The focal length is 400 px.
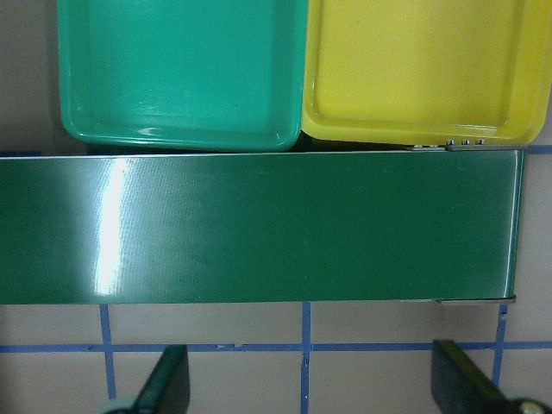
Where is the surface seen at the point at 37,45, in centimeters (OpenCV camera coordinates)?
(-25.9, -17.4, 42.9)

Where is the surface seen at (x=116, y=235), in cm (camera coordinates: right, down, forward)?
(-15.9, 2.8, 39.7)

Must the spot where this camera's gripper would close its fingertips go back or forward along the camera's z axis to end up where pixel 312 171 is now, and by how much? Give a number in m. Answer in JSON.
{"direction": "forward", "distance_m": 0.223}

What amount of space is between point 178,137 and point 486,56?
34.0 cm

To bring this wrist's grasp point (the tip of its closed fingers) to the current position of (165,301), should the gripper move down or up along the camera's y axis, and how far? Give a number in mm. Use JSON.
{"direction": "down", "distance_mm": 38}

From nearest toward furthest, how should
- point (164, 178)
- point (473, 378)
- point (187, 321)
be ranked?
point (473, 378) < point (164, 178) < point (187, 321)

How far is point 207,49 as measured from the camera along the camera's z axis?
0.43 m

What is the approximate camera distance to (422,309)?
19.04 inches

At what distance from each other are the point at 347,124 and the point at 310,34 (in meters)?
0.10

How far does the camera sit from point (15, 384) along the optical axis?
50.5cm

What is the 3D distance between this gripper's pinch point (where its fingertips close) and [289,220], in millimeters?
236

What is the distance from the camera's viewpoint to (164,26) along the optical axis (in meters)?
0.42

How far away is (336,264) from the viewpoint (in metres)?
0.40

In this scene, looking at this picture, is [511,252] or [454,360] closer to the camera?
[454,360]

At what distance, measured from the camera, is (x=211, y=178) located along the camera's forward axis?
1.264ft

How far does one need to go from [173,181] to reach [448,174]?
0.26 meters

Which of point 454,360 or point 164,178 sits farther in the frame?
point 164,178

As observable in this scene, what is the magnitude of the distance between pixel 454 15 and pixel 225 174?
11.56 inches

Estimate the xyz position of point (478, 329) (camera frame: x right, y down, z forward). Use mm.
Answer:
(245, 150, 489)

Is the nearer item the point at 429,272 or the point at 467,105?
the point at 429,272

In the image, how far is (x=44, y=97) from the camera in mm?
438

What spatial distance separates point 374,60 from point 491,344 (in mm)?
368

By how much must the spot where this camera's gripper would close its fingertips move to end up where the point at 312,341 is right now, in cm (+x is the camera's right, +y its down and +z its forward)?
(3.1, 10.7, 33.2)

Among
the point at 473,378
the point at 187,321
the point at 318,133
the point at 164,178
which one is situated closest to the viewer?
the point at 473,378

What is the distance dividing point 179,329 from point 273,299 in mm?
155

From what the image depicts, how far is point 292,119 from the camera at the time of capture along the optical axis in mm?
412

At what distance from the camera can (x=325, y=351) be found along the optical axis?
19.47 inches
